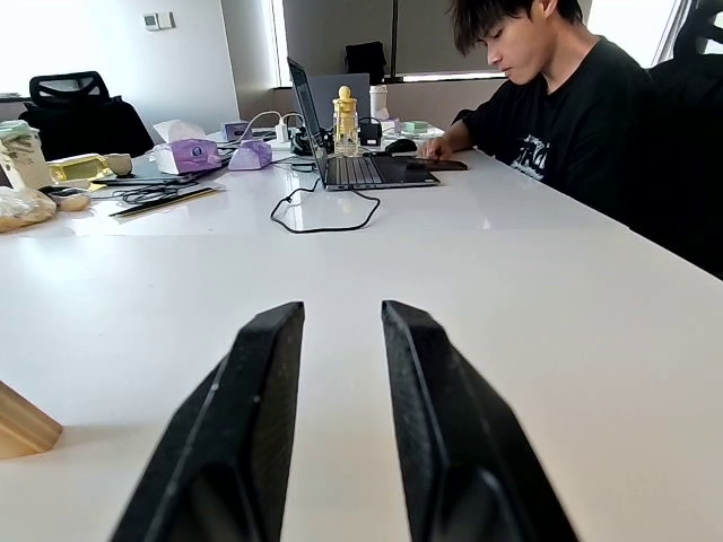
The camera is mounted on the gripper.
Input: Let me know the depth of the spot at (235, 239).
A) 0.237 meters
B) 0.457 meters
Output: B
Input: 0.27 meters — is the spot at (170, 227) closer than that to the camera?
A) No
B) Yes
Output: A
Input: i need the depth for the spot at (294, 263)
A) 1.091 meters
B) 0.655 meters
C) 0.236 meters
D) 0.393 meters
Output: D
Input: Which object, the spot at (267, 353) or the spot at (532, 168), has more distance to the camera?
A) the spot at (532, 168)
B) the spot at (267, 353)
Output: A
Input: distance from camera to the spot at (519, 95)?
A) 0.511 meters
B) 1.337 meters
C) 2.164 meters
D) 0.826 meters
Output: D
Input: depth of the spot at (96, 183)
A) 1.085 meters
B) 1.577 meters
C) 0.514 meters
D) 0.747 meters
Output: D
